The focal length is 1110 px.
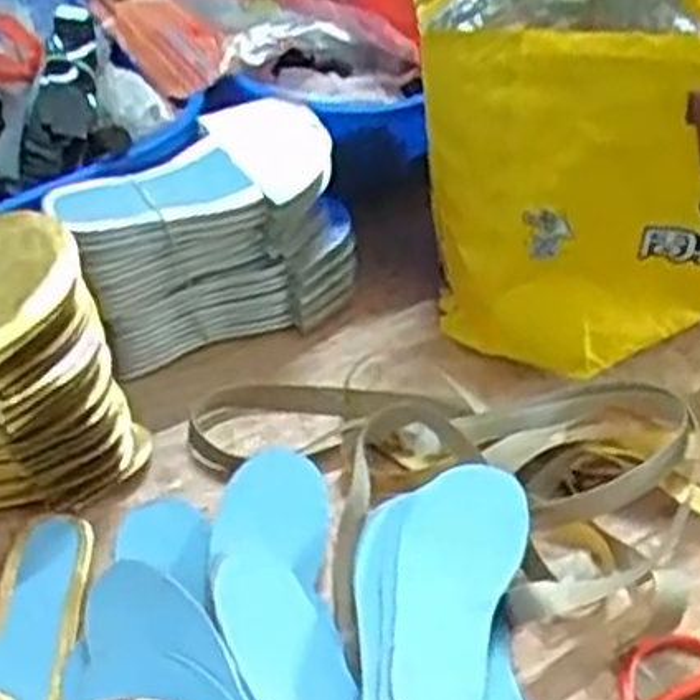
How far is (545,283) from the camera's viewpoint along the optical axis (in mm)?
972

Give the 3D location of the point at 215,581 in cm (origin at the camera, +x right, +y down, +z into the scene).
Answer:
(-9.2, 15.9, 74.7)

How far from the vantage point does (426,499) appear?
2.786 feet

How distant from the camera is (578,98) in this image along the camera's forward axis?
0.911 m

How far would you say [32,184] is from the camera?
0.923 meters

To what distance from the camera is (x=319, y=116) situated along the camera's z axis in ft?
3.411

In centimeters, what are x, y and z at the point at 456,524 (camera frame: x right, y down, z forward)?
(8.0, 13.1, 83.4)

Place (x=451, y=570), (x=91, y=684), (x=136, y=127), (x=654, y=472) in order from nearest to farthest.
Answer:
1. (x=91, y=684)
2. (x=451, y=570)
3. (x=654, y=472)
4. (x=136, y=127)

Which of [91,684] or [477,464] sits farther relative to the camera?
[477,464]

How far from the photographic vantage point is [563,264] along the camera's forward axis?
0.971 metres

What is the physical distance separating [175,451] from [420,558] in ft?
0.845

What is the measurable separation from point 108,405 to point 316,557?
0.195m

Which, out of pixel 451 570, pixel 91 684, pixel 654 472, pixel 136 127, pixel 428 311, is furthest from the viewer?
pixel 428 311

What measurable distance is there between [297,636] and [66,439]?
0.226 metres

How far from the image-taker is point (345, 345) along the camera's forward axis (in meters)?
1.031

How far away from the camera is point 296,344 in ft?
3.425

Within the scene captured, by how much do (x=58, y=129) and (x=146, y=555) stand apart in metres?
0.397

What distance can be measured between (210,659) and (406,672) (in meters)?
0.129

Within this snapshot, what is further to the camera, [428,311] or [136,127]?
[428,311]

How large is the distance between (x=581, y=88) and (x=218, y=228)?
311mm

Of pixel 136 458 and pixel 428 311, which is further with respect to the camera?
pixel 428 311

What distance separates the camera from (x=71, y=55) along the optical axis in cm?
96.4

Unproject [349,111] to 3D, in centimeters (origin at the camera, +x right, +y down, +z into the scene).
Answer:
(-0.2, -21.4, 104.2)
